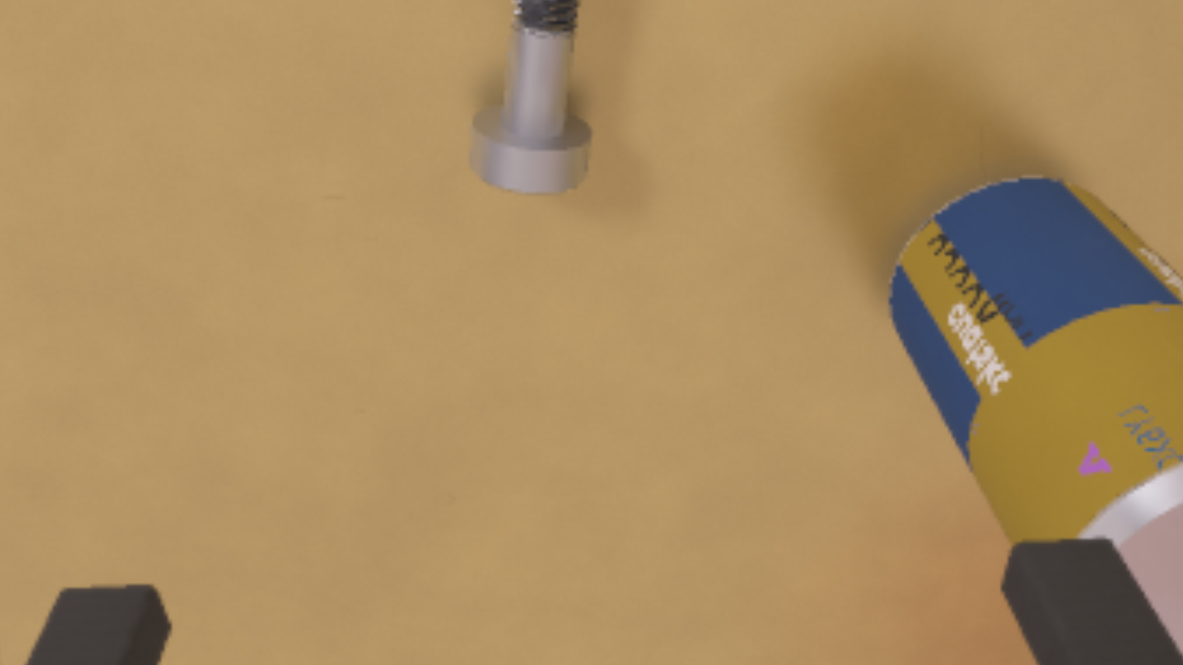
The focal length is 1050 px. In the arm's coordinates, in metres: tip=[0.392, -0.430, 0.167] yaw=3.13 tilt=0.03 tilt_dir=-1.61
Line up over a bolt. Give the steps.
Bolt: pixel (540, 43)
Spot straight below the gripper: (554, 77)
Gap right in the picture ~ -0.003 m
Gap up in the picture ~ 0.009 m
Picture right, in the arm's axes = (cos(yaw), sin(yaw)) = (cos(3.13), sin(3.13)) = (-1.000, 0.012)
Picture up, in the arm's axes = (-sin(yaw), cos(yaw)) = (-0.012, -1.000)
Move = gap right * picture right + gap up * picture up = -0.003 * (-1.000, 0.012) + 0.009 * (-0.012, -1.000) = (0.003, -0.009) m
New position = tip + move = (0.392, -0.430) + (0.003, -0.009) = (0.395, -0.439) m
Distance to move = sqrt(0.003**2 + (-0.009)**2) = 0.009 m
Lined up before the move (within 0.02 m)? 0.009 < 0.02, so yes
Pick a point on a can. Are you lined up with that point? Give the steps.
Can: pixel (1142, 425)
Spot straight below the gripper: (554, 77)
Gap right in the picture ~ 0.110 m
Gap up in the picture ~ -0.046 m
Picture right, in the arm's axes = (cos(yaw), sin(yaw)) = (cos(3.13), sin(3.13)) = (-1.000, 0.012)
Picture up, in the arm's axes = (-sin(yaw), cos(yaw)) = (-0.012, -1.000)
Move = gap right * picture right + gap up * picture up = 0.110 * (-1.000, 0.012) + (-0.046) * (-0.012, -1.000) = (-0.109, 0.047) m
New position = tip + move = (0.392, -0.430) + (-0.109, 0.047) = (0.283, -0.383) m
Distance to move = sqrt((-0.109)**2 + 0.047**2) = 0.119 m
Lined up (within 0.02 m)? 0.119 >= 0.02, so no
